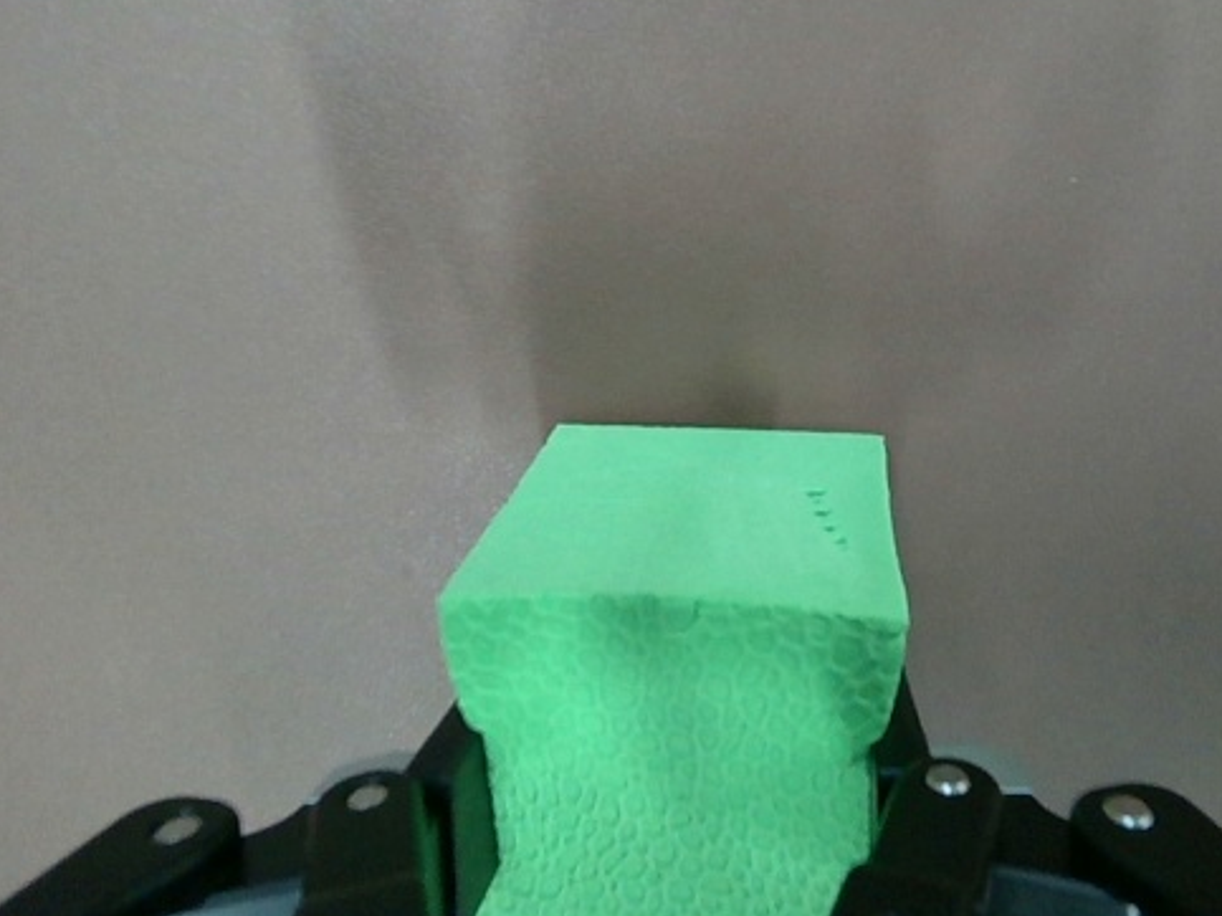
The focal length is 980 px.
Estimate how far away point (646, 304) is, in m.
0.177
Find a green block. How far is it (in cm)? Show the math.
Position in the image: (674, 623)
Edge pixels: (454, 681), (896, 681)
Size in the image = 896 − 454 = 442 px
Physical size ≈ 5.6 cm
Distance = focal length × physical size ÷ size in the image = 980 × 5.6 ÷ 442 = 12.4 cm
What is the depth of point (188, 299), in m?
0.169
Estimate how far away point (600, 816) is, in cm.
12.5
